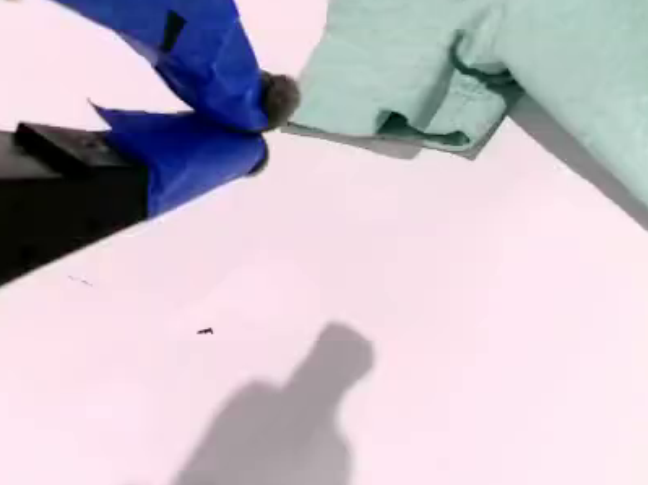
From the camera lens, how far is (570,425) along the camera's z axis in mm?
141

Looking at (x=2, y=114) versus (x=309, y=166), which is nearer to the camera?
(x=309, y=166)

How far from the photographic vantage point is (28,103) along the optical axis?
290 millimetres

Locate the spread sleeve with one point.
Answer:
[400, 57]

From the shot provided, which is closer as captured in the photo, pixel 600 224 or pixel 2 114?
pixel 600 224

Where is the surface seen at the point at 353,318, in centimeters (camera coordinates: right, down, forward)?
(0.7, 2.0, 17.4)

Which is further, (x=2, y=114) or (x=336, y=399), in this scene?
(x=2, y=114)

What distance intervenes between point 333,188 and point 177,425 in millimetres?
79

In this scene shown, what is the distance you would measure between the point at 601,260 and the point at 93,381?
14.5cm

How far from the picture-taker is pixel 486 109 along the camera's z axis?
0.167 m

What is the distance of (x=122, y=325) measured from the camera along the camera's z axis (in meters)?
0.213

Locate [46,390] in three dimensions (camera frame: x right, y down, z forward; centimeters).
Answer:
(-8.2, 4.7, 21.8)

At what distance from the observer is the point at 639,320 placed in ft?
0.461

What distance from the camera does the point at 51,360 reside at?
222mm

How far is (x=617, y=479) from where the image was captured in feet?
0.440

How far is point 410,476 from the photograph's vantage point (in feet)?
0.505

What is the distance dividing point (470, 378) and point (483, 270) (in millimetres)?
26

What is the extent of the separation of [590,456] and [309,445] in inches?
2.43
